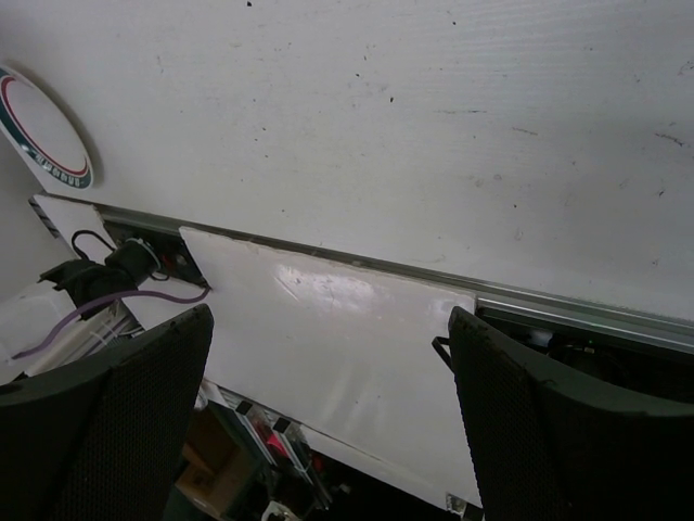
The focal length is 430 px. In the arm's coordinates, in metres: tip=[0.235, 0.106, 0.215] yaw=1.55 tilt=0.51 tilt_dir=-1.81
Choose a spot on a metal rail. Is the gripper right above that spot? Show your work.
Metal rail: at (358, 261)
Going straight down, the gripper lands at: (491, 98)
Gap right in the image ≈ -0.098 m
Gap up in the image ≈ -0.200 m
Image right, in the arm's axes = (cos(yaw), sin(yaw)) = (cos(1.55), sin(1.55)) = (0.021, 1.000)
Image up, in the arm's axes = (-sin(yaw), cos(yaw)) = (-1.000, 0.021)
Move = gap right × image right + gap up × image up = -0.098 × (0.021, 1.000) + (-0.200) × (-1.000, 0.021) = (0.198, -0.102) m
New position = tip + move = (0.235, 0.106) + (0.198, -0.102) = (0.433, 0.004) m
Length of the move = √(0.198² + (-0.102)²) = 0.223 m
Lined up (within 0.02 m)? 0.223 ≥ 0.02, so no
